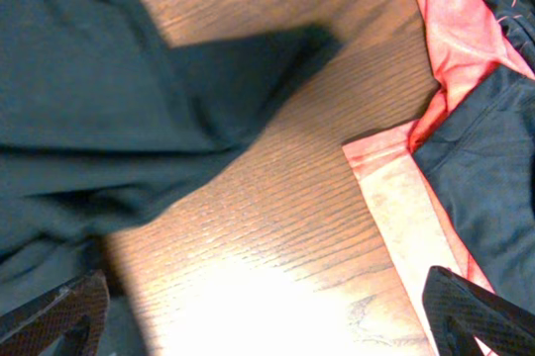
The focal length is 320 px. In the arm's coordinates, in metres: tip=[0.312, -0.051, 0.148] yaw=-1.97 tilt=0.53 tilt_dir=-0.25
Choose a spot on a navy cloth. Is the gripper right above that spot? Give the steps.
Navy cloth: pixel (103, 119)
Going straight down, the gripper lands at: (280, 240)
Offset right in the picture ≈ -0.150 m
Offset up in the picture ≈ 0.098 m
Picture right, in the arm's axes = (cos(yaw), sin(yaw)) = (cos(-1.97), sin(-1.97)) = (-0.389, -0.921)
Picture up, in the arm's axes = (-sin(yaw), cos(yaw)) = (0.921, -0.389)
Move = offset right × picture right + offset up × picture up = -0.150 × (-0.389, -0.921) + 0.098 × (0.921, -0.389) = (0.149, 0.100) m
Target = tip + move = (0.312, -0.051) + (0.149, 0.100) = (0.461, 0.049) m
Length of the move = √(0.149² + 0.100²) = 0.179 m
Lined up (within 0.02 m)? 0.179 ≥ 0.02, so no
